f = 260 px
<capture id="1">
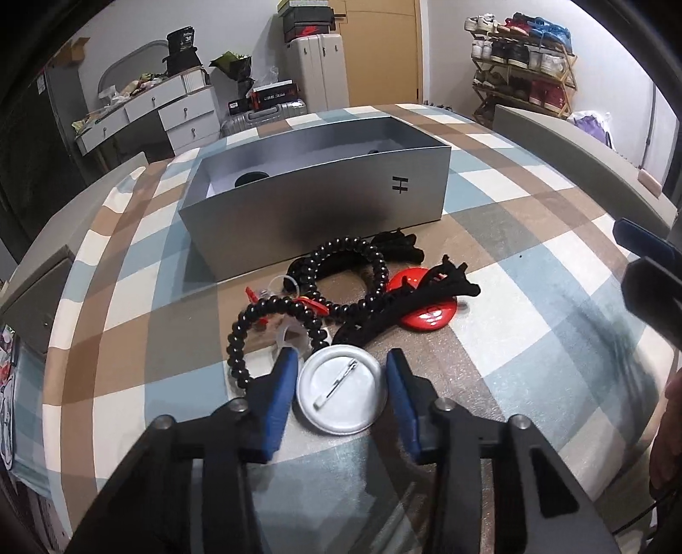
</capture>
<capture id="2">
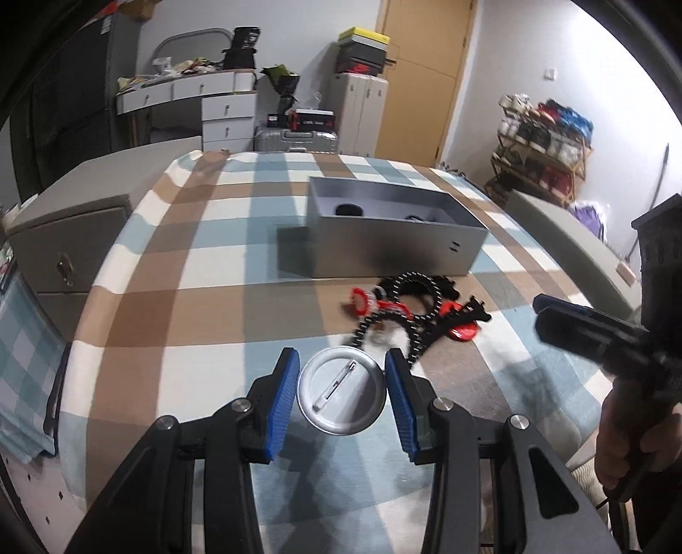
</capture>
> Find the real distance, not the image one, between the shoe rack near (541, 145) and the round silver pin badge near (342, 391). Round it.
About 173 cm.
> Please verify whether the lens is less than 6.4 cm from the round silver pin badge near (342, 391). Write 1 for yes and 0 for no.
0
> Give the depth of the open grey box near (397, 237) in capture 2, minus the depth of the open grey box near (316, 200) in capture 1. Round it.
7 cm.
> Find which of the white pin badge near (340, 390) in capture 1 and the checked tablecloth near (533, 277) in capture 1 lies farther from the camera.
The checked tablecloth.
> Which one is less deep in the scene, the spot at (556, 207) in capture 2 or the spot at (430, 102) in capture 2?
The spot at (556, 207) in capture 2.
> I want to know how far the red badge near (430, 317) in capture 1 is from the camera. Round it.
About 14 cm.
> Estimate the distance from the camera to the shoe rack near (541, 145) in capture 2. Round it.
About 102 cm.
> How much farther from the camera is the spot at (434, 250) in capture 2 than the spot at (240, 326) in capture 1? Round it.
12 cm.
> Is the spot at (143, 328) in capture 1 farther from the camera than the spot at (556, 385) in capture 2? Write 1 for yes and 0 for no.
0
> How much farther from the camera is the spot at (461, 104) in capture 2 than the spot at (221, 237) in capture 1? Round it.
171 cm.
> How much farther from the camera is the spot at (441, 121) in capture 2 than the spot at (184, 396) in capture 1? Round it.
189 cm.
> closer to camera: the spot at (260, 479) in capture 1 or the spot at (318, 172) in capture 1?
The spot at (260, 479) in capture 1.
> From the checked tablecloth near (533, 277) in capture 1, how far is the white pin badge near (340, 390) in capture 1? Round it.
About 16 cm.
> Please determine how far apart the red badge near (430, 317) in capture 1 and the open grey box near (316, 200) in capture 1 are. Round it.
About 10 cm.
